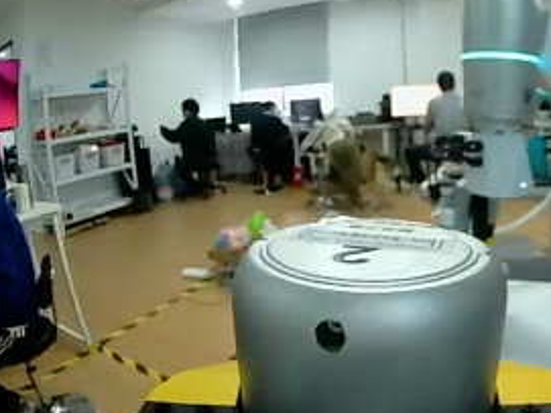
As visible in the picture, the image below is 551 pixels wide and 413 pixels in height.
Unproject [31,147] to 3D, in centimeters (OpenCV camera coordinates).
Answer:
(-277.2, -58.6, 423.4)

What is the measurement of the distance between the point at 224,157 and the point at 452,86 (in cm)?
307.1

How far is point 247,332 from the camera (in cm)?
7.7

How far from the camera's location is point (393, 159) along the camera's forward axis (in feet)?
15.107

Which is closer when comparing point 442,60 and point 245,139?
point 442,60

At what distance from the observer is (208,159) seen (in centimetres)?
548.6

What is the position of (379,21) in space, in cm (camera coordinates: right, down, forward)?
(118.0, -223.8, 474.5)

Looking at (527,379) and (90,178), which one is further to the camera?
(90,178)

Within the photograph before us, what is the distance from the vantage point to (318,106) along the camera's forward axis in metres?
5.312

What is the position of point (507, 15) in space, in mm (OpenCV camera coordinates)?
(257, -222, 406)

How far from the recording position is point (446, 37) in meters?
4.426

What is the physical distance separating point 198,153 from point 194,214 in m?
1.161

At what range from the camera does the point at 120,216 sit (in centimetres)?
477.3

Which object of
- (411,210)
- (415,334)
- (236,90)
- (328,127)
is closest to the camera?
(415,334)

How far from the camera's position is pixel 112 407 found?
1566 mm

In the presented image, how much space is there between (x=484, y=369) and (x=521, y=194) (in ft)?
1.530

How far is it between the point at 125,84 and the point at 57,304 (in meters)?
3.013

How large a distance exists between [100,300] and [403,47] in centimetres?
417.5

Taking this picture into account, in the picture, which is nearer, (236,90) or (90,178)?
(90,178)

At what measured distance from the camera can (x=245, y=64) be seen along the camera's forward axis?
5.656m

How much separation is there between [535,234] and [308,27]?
3.828 meters

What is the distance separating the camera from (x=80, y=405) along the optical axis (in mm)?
1526

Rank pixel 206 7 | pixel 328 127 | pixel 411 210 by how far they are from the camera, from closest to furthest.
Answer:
pixel 411 210 → pixel 328 127 → pixel 206 7
